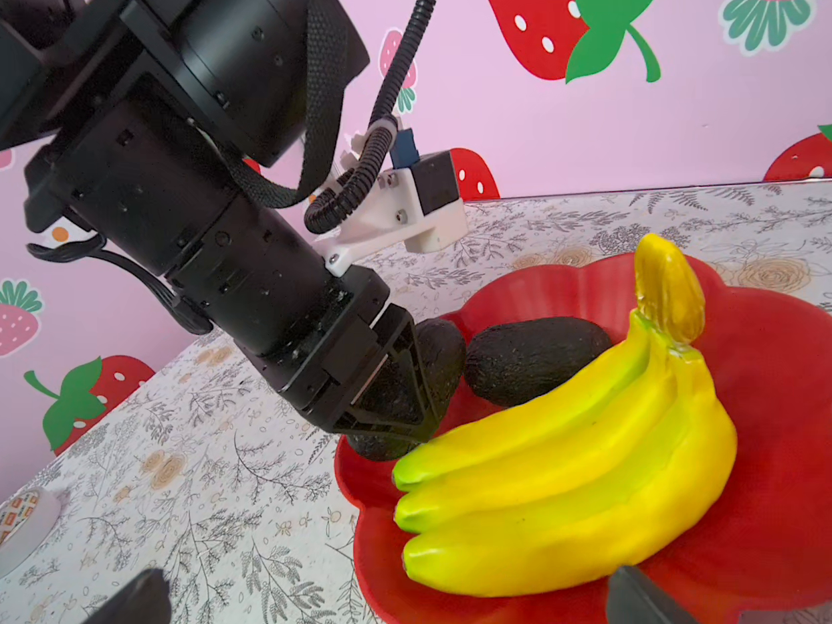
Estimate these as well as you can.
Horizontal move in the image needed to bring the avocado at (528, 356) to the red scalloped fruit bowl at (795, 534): right.
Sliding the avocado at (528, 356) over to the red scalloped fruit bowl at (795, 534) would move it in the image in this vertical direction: down.
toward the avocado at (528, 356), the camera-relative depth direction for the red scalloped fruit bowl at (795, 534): farther
